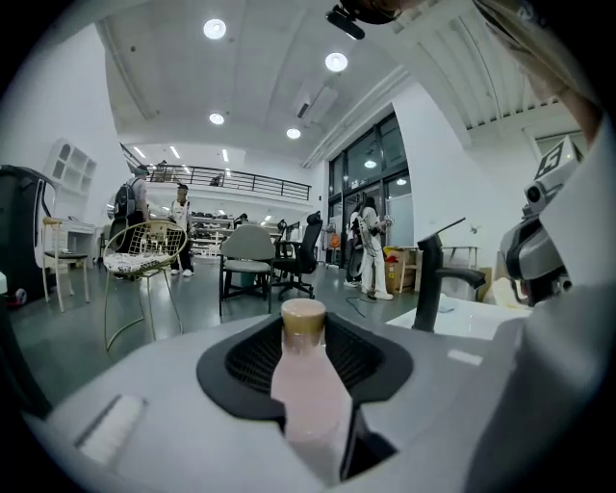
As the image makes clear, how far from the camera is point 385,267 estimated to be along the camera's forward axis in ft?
7.19

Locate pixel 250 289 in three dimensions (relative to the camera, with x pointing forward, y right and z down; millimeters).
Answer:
(1751, -709, 566)

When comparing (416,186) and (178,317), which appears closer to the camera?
(178,317)

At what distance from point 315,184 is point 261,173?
236.8 cm

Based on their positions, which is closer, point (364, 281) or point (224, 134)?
point (364, 281)

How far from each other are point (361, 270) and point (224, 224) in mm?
5060

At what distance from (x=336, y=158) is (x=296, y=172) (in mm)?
1877

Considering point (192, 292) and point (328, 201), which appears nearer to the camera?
point (192, 292)

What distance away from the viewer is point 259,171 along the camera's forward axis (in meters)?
5.69

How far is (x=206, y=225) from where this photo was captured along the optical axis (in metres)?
4.84

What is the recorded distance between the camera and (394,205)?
3.23m

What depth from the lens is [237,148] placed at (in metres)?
5.22

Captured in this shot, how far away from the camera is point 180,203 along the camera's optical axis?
210.7 cm

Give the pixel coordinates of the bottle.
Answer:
(308, 385)

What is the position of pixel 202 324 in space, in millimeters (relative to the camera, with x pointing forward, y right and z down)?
(909, -804, 614)

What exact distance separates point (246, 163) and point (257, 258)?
606.7 centimetres

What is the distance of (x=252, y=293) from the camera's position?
1.73 m

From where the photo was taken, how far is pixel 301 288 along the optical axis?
1.81 m
